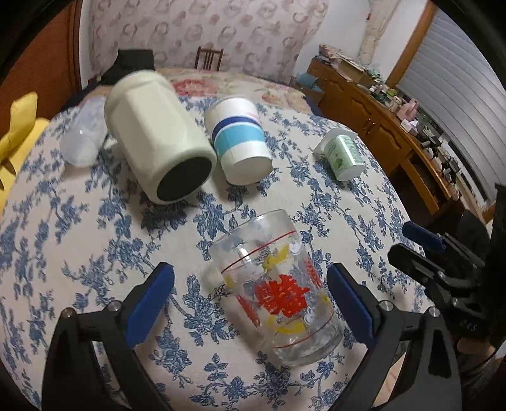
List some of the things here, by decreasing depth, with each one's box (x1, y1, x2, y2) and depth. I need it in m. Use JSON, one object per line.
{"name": "wooden chair", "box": [194, 46, 224, 71], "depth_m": 1.392}
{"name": "wooden cabinet", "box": [362, 117, 410, 175], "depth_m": 1.048}
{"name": "green white paper cup", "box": [314, 128, 366, 181], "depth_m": 0.249}
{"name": "white blue paper cup", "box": [205, 95, 272, 185], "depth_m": 0.180}
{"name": "clear floral drinking glass", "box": [210, 210, 342, 365], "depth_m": 0.108}

